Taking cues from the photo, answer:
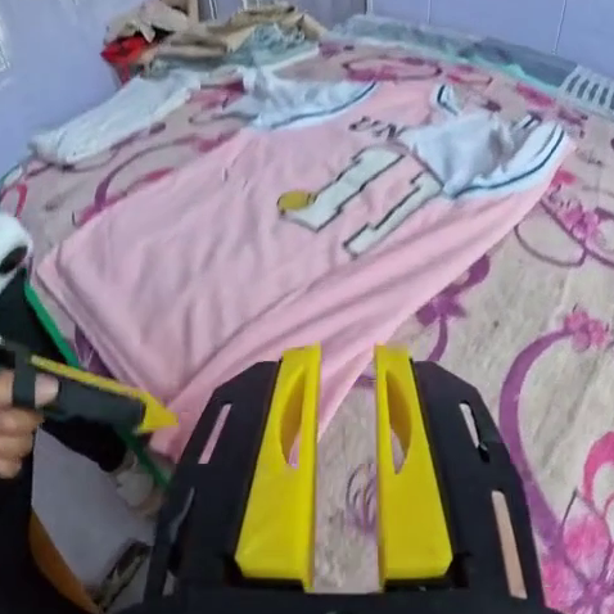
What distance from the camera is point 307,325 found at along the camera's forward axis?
0.350 meters

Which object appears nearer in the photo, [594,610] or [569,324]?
[594,610]

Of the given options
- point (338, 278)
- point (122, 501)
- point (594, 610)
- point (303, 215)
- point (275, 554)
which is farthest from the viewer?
point (122, 501)

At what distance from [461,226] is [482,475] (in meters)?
0.412

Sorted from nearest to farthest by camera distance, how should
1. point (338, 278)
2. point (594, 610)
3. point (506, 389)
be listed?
point (594, 610) < point (506, 389) < point (338, 278)

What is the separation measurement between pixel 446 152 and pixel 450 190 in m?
0.114

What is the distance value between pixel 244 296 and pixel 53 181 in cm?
61.1

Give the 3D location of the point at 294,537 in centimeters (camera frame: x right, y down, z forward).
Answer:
(-0.3, 4.3, 6.0)

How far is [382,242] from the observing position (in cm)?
42.3

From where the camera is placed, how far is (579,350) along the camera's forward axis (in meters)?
0.298

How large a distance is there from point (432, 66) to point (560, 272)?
0.822 meters

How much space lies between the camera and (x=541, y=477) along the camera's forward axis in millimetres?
223

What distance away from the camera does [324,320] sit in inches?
13.90

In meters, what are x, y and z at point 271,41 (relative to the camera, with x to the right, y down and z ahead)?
(-0.108, -0.709, 0.840)

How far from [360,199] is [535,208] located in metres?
0.246

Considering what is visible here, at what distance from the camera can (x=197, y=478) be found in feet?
0.239

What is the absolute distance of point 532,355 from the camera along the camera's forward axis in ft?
0.995

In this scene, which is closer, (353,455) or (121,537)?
(353,455)

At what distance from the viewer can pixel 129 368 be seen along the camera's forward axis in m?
0.363

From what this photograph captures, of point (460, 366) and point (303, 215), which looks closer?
point (460, 366)

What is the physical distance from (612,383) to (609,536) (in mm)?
150

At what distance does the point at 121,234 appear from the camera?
1.598 feet

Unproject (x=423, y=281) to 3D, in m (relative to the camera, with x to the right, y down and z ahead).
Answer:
(0.125, -0.029, 0.379)
